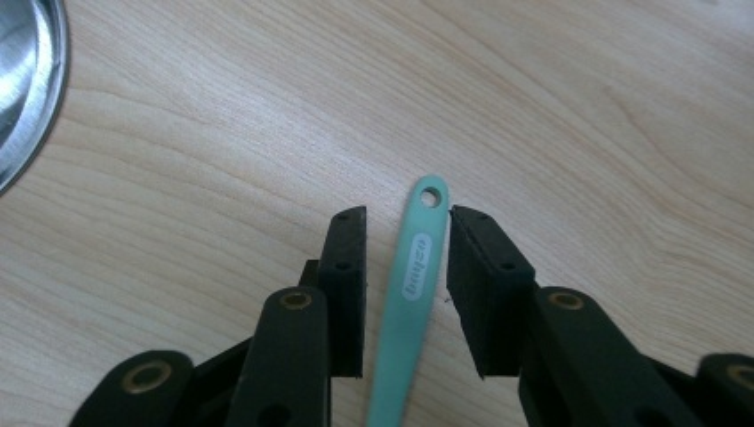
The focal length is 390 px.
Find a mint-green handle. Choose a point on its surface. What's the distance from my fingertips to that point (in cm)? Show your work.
Where the fingertips would meet: at (406, 235), depth ≈ 11.2 cm
Mint-green handle: at (415, 271), depth ≈ 14.6 cm
Ahead = object depth − fingertip depth = 14.6 − 11.2 = 3.4 cm
Right of the fingertips ≈ 0.6 cm
Down from the fingertips ≈ 1.5 cm
Straight-line distance = √(ahead² + right² + down²) = √(3.4² + 0.6² + 1.5²) = 3.8 cm
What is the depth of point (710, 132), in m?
0.159
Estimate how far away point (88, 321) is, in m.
0.142
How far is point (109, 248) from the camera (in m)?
0.144
